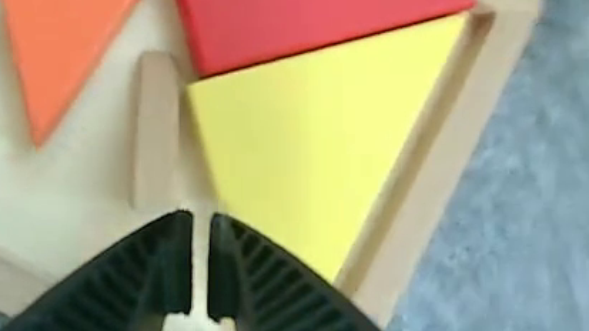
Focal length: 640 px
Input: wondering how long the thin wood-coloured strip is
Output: roughly 1.4in
